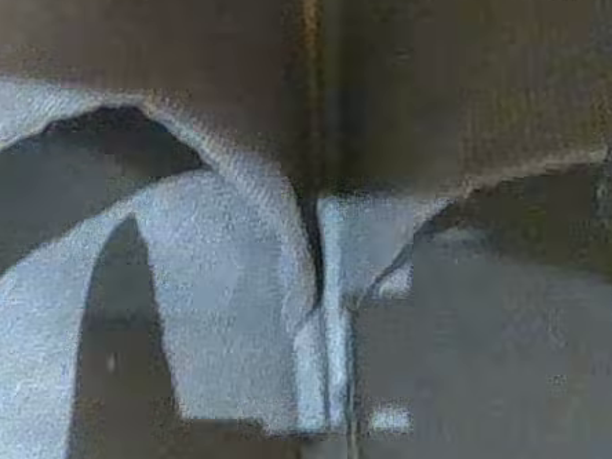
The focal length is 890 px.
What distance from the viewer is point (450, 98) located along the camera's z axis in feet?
0.616

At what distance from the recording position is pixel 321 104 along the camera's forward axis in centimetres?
22.2

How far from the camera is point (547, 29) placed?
0.184 meters

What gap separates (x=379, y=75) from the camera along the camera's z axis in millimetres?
206

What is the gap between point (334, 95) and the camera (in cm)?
21.9

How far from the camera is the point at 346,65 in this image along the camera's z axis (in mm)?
217

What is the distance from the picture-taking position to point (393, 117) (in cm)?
19.8
